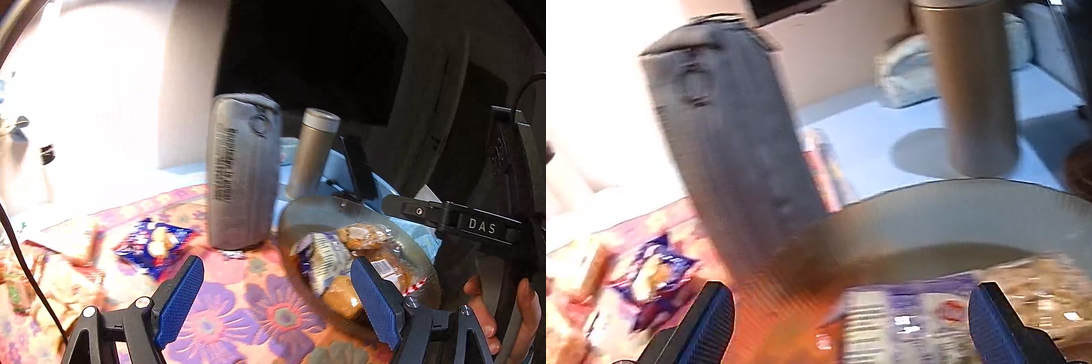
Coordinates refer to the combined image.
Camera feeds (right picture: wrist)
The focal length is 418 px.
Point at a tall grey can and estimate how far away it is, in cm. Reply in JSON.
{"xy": [735, 147], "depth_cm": 24.4}
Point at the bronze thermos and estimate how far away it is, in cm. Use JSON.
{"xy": [967, 60], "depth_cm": 29.3}
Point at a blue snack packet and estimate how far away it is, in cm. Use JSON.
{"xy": [657, 276], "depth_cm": 32.9}
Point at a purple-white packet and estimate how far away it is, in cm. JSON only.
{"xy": [910, 351], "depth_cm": 20.7}
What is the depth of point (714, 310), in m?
0.099
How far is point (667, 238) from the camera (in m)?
0.388
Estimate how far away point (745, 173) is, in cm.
25.0
